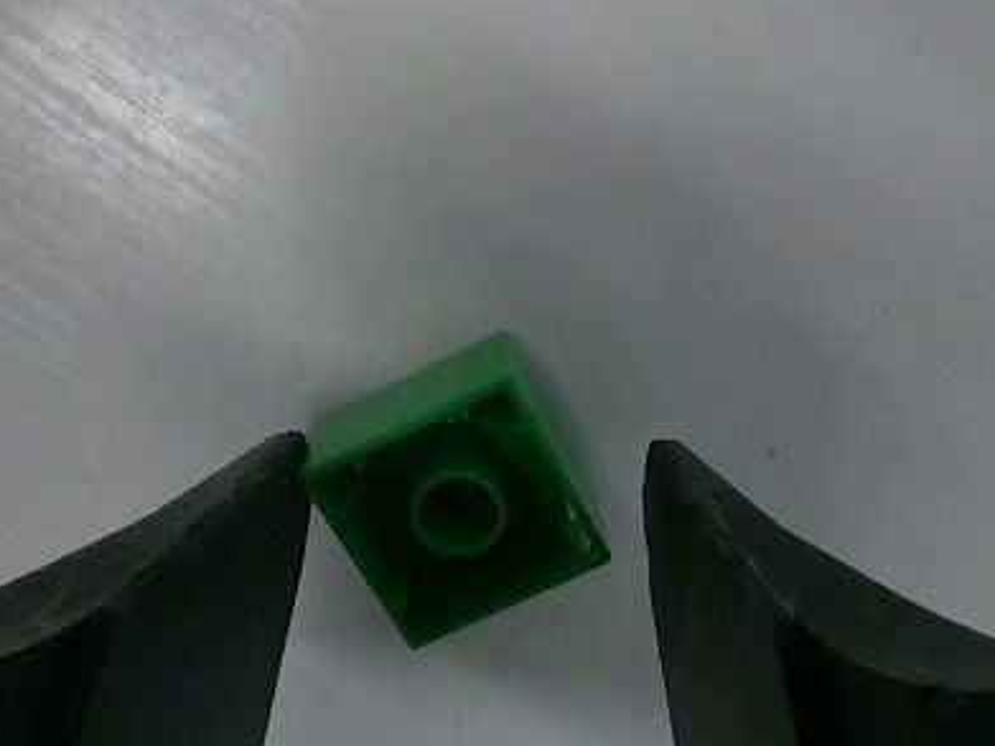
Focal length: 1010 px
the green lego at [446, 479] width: 33 millimetres
